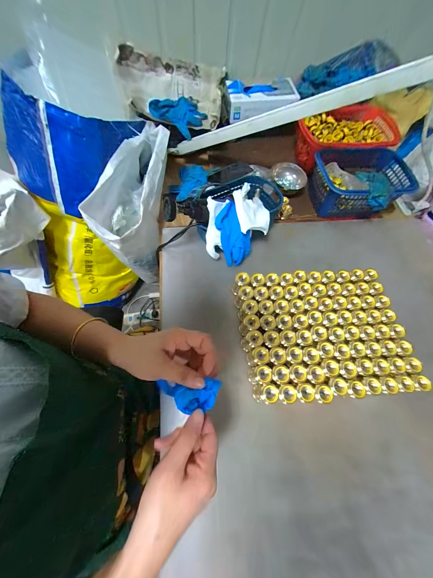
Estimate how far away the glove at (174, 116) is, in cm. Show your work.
Edges: (152, 99), (199, 128)
Real size ≈ 18.4 cm
Size in pixels = sqrt((199 - 152)^2 + (128 - 99)^2) = 55 px
Focal length ≈ 200 px
Depth = focal length * real size / size in pixels = 200 * 18.4 / 55 = 66.9 cm
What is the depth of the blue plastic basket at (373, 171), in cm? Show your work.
Edges: (308, 183), (418, 184)
Real size ≈ 31.7 cm
Size in pixels = sqrt((418 - 308)^2 + (184 - 183)^2) = 110 px
Depth = focal length * real size / size in pixels = 200 * 31.7 / 110 = 57.6 cm
